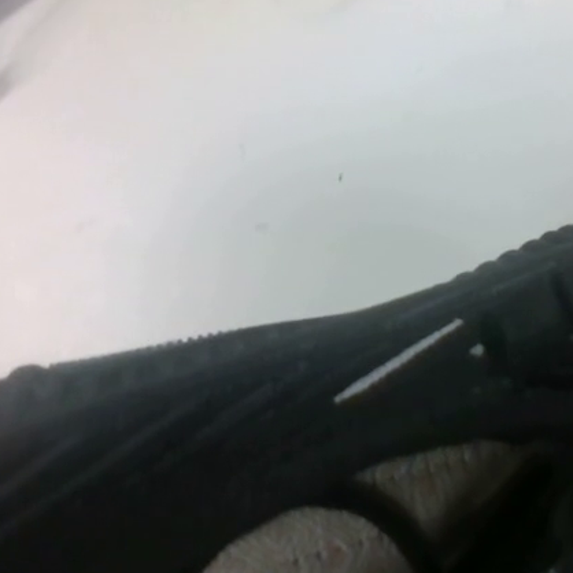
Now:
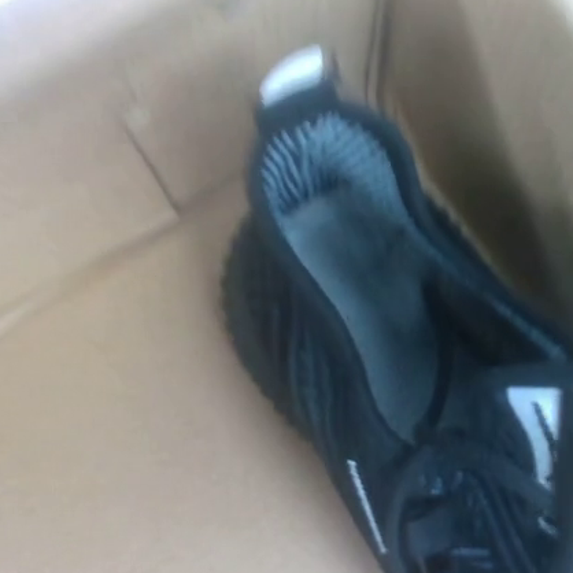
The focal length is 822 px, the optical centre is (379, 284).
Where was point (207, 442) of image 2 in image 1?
out of view
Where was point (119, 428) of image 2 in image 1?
out of view
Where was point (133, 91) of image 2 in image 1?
out of view
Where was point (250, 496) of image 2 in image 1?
out of view
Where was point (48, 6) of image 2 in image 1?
out of view
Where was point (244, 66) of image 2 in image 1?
out of view
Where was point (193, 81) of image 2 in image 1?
out of view
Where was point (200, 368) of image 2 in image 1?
out of view
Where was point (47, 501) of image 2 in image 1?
out of view
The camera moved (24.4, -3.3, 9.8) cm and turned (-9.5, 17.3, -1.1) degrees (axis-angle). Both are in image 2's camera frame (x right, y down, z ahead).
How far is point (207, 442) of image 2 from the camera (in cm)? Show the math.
Match in image 1: out of view, so can't triangulate
Depth by eye ≈ 28.3 cm
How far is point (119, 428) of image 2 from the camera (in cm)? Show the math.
Match in image 1: out of view, so can't triangulate
Depth by eye ≈ 28.3 cm
